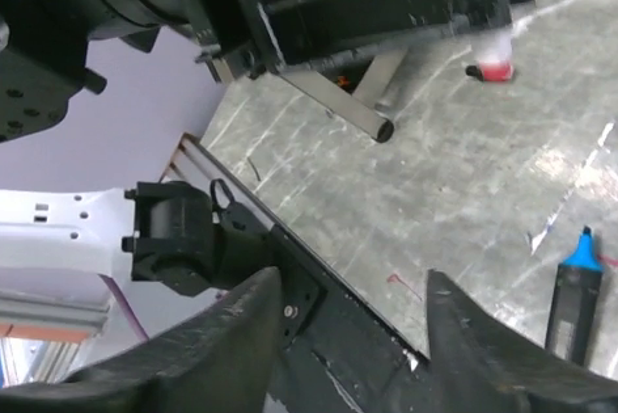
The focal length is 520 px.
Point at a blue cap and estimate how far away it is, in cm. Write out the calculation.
Position in the image: (584, 258)
Endpoints: (582, 268), (588, 227)
Size in pixels = sqrt((588 - 582)**2 + (268 - 227)**2) = 41 px
Real size ~ 2.7 cm
Distance from the camera = focal length * real size / size in pixels = 520 * 2.7 / 41 = 34.2 cm
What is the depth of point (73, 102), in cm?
63.8
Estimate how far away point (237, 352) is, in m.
0.102
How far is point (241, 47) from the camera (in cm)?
18.3
